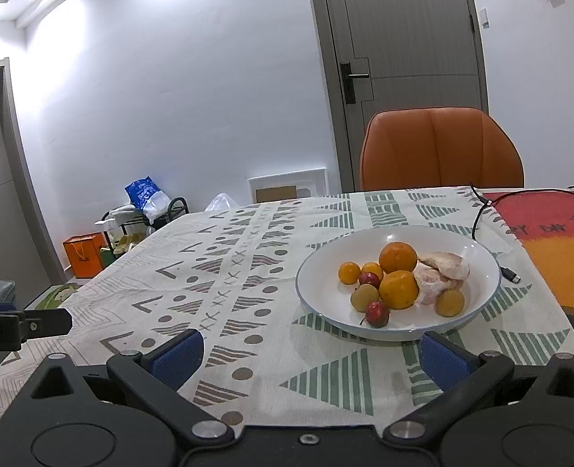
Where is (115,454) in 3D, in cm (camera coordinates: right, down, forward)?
(-3.1, 3.7, 4.4)

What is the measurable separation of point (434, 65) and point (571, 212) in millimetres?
1423

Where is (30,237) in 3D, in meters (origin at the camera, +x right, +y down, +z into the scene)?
(-2.202, -0.002, 2.262)

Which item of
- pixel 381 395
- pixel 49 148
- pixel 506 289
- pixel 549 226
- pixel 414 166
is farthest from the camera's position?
pixel 49 148

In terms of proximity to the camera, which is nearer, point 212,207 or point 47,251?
point 212,207

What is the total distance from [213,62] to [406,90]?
1.111m

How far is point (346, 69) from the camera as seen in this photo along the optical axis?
1.650 meters

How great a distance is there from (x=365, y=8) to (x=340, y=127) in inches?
27.79

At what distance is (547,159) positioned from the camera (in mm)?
1006

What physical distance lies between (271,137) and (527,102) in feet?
4.446

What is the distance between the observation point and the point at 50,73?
1976 mm

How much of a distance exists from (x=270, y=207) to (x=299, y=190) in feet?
4.090

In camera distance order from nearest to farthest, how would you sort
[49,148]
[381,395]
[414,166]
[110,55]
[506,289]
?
[381,395], [506,289], [414,166], [110,55], [49,148]

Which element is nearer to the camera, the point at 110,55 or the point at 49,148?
the point at 110,55

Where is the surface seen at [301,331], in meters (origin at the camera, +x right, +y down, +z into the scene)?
(0.014, 0.094, 0.317)

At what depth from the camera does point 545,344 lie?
0.214m

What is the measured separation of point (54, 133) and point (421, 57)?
2.668 metres

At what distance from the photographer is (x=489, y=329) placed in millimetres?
256

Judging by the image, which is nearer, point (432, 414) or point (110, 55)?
point (432, 414)

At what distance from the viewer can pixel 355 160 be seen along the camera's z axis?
183.2 cm

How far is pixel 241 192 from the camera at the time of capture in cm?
204.8

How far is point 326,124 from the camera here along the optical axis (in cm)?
179.0

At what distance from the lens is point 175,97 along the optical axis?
6.218 ft
